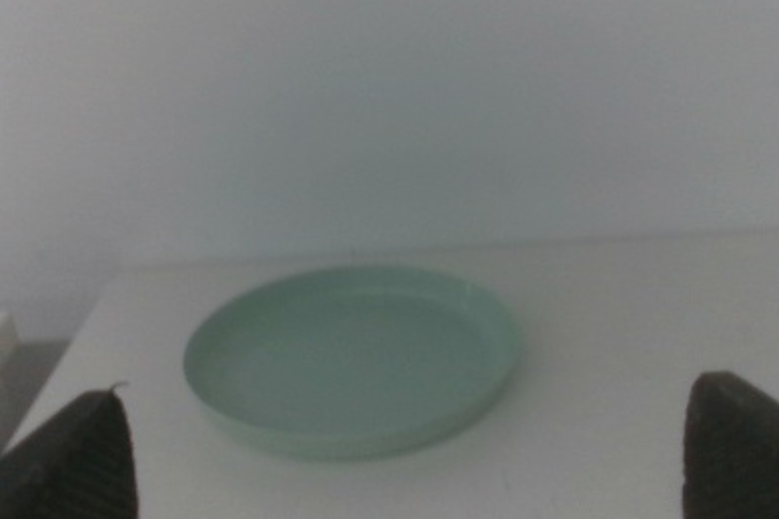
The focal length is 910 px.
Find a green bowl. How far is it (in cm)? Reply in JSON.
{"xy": [355, 357], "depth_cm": 53.3}
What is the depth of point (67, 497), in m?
0.096
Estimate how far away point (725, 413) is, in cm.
10.5
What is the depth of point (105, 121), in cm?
63.0
